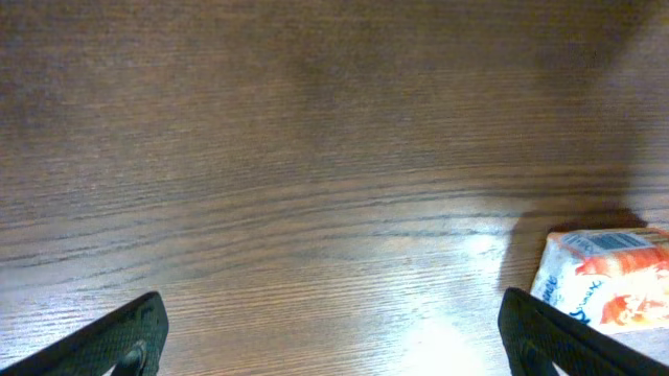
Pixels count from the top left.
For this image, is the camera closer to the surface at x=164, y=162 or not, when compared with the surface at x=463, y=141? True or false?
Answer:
true
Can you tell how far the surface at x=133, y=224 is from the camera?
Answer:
About 142 mm from the camera.
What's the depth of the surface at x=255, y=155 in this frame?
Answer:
The surface at x=255, y=155 sits about 143 mm away.
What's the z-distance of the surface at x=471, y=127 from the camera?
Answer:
I'd estimate 158 mm.
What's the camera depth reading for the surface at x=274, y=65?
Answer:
It's about 133 mm away.
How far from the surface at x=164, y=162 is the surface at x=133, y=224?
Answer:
30 mm or so.
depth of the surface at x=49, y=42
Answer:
Estimated at 117 mm.
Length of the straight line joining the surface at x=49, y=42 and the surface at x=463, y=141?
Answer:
Looks like 167 mm.
